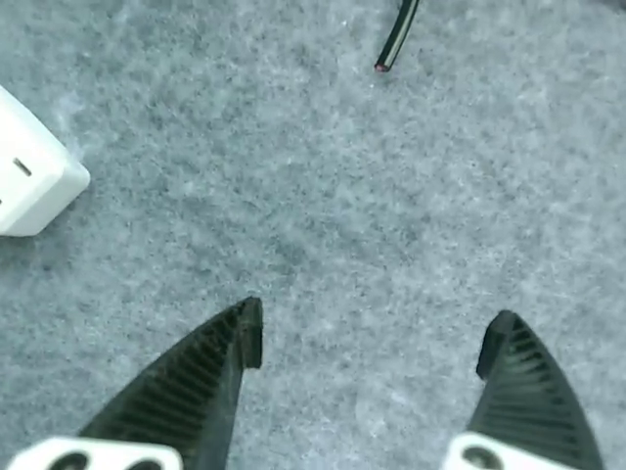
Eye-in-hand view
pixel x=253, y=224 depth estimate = 15.9 cm
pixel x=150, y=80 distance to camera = 15.9 cm
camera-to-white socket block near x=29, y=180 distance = 13.7 cm
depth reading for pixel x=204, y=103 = 15.9 cm
